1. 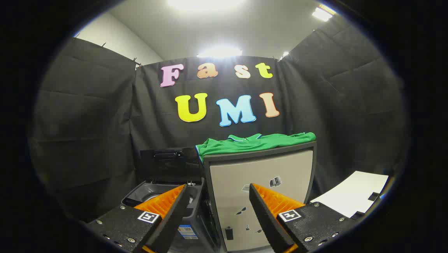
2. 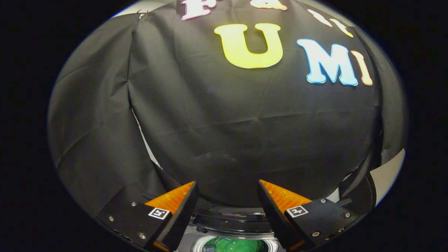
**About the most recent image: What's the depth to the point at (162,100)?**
Estimated at 50.8 centimetres.

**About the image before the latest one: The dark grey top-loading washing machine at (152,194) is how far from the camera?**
Its depth is about 52.8 centimetres.

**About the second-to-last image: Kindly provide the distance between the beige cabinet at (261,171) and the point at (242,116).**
roughly 87.0 centimetres

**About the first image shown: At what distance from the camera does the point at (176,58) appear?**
126.1 centimetres.

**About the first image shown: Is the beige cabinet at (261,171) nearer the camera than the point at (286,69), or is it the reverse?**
The beige cabinet at (261,171).

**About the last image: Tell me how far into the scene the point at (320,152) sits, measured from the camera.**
The camera is 55.7 centimetres from the point at (320,152).

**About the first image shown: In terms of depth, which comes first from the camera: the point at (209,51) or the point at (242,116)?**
The point at (242,116), by the look of it.

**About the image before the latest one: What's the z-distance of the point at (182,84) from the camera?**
I'd say 122.6 centimetres.

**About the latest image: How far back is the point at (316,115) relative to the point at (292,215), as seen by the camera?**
That's about 45.4 centimetres.

